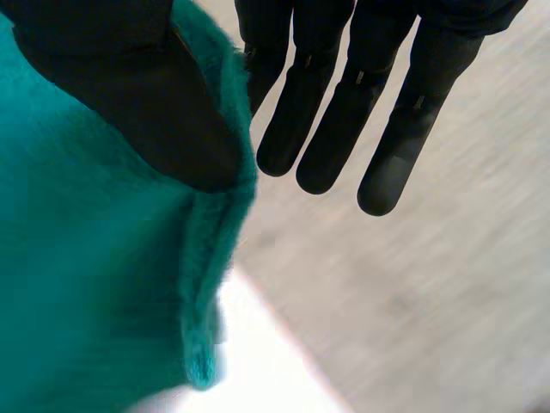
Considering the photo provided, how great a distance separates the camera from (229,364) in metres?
0.273

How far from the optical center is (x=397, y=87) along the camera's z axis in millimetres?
443
